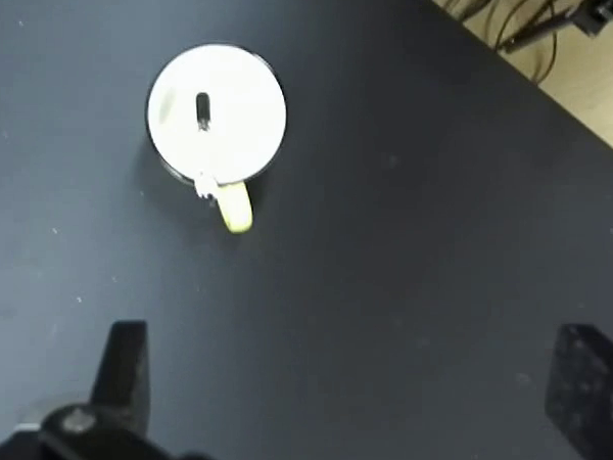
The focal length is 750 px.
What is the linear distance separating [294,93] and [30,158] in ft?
0.69

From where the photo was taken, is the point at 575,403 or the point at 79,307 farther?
the point at 79,307

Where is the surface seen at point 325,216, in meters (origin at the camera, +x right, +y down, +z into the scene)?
(0.014, -0.011, 0.599)

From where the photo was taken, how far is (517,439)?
0.63m

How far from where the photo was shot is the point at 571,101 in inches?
60.02

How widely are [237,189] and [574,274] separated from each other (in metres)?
0.30

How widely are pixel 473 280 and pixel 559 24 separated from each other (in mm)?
208

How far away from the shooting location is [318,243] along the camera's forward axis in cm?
59.8

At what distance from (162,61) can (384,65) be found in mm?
174

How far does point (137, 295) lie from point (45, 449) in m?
0.47

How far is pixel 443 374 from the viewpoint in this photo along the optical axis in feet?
2.04

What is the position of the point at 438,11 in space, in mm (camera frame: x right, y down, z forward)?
(102, -172, 619)

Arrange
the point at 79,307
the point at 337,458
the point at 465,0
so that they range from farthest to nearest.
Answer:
the point at 465,0 > the point at 337,458 > the point at 79,307

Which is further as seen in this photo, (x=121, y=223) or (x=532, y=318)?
(x=532, y=318)

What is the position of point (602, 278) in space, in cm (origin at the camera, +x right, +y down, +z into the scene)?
(23.9, 4.1, 64.8)

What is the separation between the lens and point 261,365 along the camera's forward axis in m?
0.59

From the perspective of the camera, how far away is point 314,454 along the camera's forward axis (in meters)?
0.60

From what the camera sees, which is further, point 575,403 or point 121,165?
point 121,165

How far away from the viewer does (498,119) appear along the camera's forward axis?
0.63 meters

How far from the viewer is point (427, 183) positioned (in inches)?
24.29

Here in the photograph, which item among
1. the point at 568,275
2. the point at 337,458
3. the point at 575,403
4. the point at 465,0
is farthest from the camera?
the point at 465,0

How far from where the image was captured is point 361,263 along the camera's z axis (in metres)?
0.60
